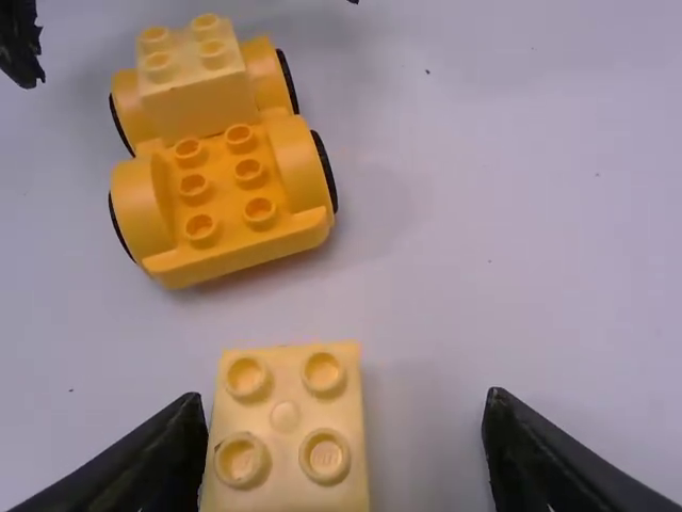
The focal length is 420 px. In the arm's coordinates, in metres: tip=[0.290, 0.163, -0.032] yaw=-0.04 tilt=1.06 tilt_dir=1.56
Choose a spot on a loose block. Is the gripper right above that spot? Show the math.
Loose block: at (285, 416)
Going straight down, the gripper lands at: (345, 414)
Gap right in the picture ≈ -0.011 m
Gap up in the picture ≈ -0.003 m
Picture right, in the arm's axes = (cos(yaw), sin(yaw)) = (cos(-0.04), sin(-0.04)) = (0.999, -0.040)
Picture up, in the arm's axes = (-sin(yaw), cos(yaw)) = (0.040, 0.999)
Move = gap right × picture right + gap up × picture up = -0.011 × (0.999, -0.040) + (-0.003) × (0.040, 0.999) = (-0.011, -0.003) m
Target = tip + move = (0.290, 0.163) + (-0.011, -0.003) = (0.279, 0.160) m
Length of the move = √((-0.011)² + (-0.003)²) = 0.011 m
Lined up (within 0.02 m)? 0.011 < 0.02, so yes
